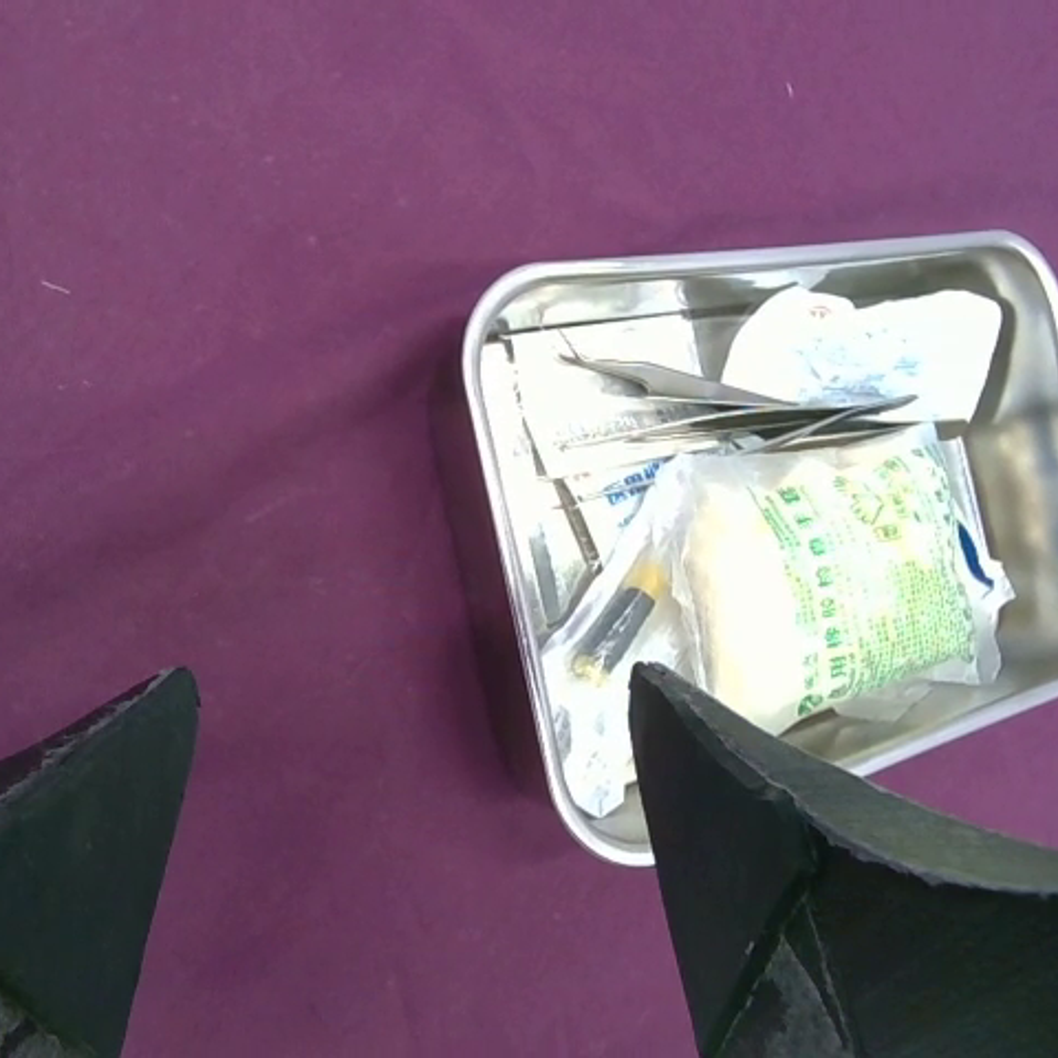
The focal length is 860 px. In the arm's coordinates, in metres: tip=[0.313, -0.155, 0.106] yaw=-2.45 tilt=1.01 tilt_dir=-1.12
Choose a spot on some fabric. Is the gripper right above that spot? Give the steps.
Fabric: at (23, 490)
Going straight down, the gripper lands at: (305, 664)
Error right in the picture ≈ -0.072 m
Error up in the picture ≈ 0.044 m
Picture right, in the arm's axes = (cos(yaw), sin(yaw)) = (cos(-2.45), sin(-2.45)) = (-0.770, -0.638)
Picture up, in the arm's axes = (-sin(yaw), cos(yaw)) = (0.638, -0.770)
Move = error right * picture right + error up * picture up = -0.072 * (-0.770, -0.638) + 0.044 * (0.638, -0.770) = (0.084, 0.012) m
Goal = tip + move = (0.313, -0.155) + (0.084, 0.012) = (0.397, -0.143) m
Length of the move = sqrt(0.084^2 + 0.012^2) = 0.085 m
Lined up (within 0.02 m)? 0.085 >= 0.02, so no
